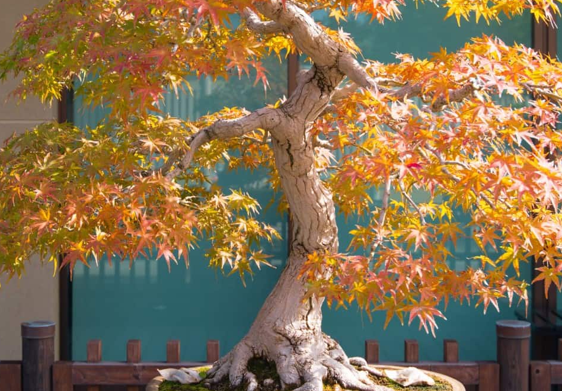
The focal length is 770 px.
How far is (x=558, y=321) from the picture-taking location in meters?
3.05

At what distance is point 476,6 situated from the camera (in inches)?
73.9

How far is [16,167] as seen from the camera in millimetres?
1722

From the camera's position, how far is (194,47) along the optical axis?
1540mm

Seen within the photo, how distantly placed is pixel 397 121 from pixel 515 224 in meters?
0.30

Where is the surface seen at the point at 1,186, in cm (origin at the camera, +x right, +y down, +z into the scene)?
(-60, -2, 165)

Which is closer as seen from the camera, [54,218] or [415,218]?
[54,218]

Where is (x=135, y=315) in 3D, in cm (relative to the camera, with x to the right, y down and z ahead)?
(-62, 51, 329)

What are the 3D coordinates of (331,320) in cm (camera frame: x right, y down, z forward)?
(21, 53, 324)

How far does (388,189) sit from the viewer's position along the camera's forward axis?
60.1 inches

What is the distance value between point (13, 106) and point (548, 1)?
2.35 meters

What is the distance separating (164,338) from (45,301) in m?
0.53

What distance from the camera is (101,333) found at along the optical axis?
3.30 meters

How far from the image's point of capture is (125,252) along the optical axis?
4.93 ft

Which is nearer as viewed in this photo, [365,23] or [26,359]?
[26,359]

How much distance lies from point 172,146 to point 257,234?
50 cm

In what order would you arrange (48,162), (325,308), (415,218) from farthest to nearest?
1. (325,308)
2. (415,218)
3. (48,162)

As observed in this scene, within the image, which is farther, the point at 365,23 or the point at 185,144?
the point at 365,23

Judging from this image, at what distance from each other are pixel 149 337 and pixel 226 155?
54.7 inches

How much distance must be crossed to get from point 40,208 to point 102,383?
3.14 feet

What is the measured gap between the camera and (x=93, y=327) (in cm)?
331

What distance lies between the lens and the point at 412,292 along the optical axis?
55.9 inches

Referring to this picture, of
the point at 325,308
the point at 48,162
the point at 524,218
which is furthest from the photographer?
the point at 325,308
